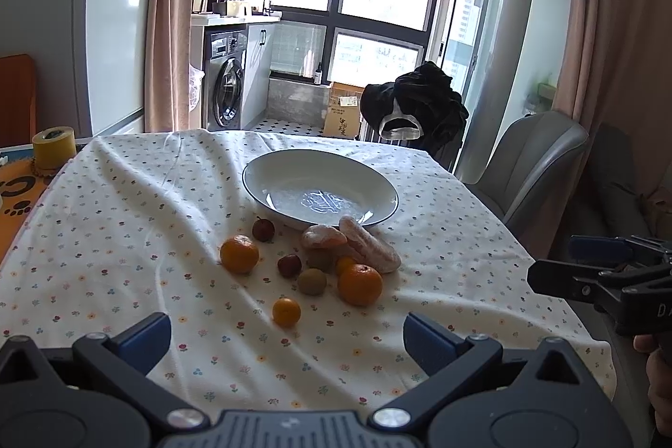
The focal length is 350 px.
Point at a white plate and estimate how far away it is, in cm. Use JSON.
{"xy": [307, 187], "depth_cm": 51.1}
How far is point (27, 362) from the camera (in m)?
0.068
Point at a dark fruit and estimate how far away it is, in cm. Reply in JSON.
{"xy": [288, 265], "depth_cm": 35.6}
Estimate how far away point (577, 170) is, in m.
1.062
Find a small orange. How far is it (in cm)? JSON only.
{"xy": [359, 284], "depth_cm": 32.8}
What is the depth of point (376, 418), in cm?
5.9
